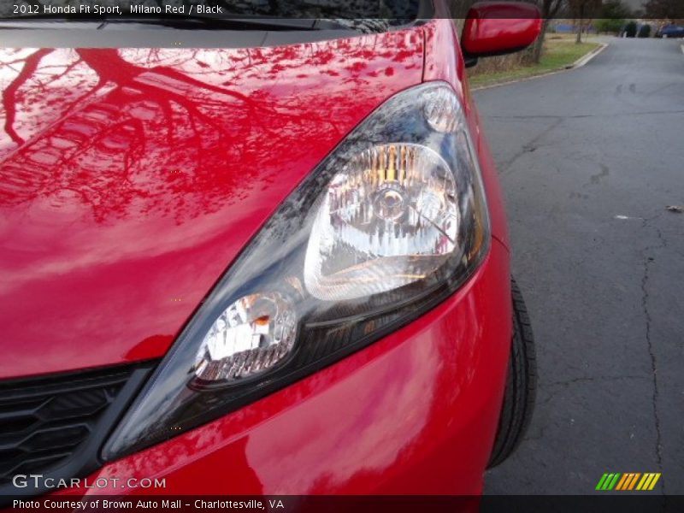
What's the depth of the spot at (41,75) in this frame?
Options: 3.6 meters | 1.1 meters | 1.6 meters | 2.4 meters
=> 1.6 meters
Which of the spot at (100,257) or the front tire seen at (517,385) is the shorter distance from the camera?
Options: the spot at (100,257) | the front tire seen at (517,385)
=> the spot at (100,257)
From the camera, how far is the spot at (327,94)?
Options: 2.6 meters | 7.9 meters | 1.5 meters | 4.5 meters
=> 1.5 meters
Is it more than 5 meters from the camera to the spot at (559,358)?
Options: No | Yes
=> No
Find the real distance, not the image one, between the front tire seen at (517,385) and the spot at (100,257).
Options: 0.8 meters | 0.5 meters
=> 0.8 meters
